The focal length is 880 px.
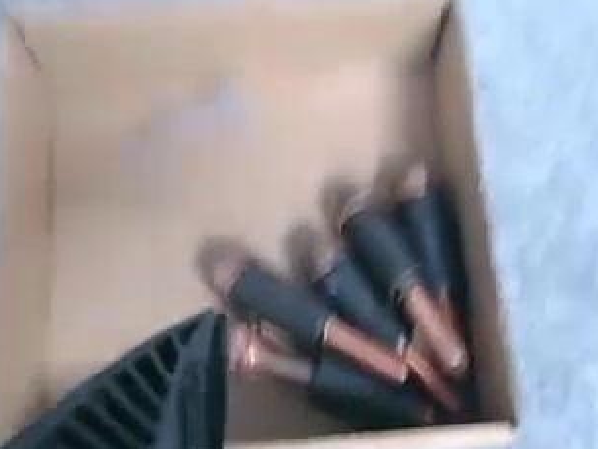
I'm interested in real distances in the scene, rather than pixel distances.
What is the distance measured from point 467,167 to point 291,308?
0.250ft

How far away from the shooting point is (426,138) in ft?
1.078

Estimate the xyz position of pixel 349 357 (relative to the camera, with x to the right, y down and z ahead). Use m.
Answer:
(0.017, 0.043, 0.292)

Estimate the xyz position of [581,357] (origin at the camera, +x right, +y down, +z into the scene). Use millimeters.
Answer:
(96, 45, 306)

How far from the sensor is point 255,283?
293 millimetres

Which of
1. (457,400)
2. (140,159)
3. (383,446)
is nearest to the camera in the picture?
(383,446)

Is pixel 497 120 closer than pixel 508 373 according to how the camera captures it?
No

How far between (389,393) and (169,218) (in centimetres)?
10.0

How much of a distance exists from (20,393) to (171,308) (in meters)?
0.057

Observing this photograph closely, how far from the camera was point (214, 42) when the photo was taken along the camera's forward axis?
0.324m

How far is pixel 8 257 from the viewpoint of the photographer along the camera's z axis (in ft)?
0.946

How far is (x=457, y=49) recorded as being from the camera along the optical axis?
12.01 inches

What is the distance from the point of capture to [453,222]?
1.010ft

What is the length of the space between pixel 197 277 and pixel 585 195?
14.4cm

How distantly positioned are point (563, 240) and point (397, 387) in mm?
83

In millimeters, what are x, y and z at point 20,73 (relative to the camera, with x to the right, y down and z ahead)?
(-99, -54, 311)

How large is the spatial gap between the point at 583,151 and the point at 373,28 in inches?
3.56

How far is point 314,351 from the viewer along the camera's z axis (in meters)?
0.295

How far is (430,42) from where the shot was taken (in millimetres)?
325

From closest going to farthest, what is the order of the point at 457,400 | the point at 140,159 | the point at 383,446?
the point at 383,446 → the point at 457,400 → the point at 140,159

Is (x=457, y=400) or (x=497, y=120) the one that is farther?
(x=497, y=120)

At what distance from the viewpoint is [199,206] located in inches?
12.68

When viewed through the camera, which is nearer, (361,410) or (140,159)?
(361,410)
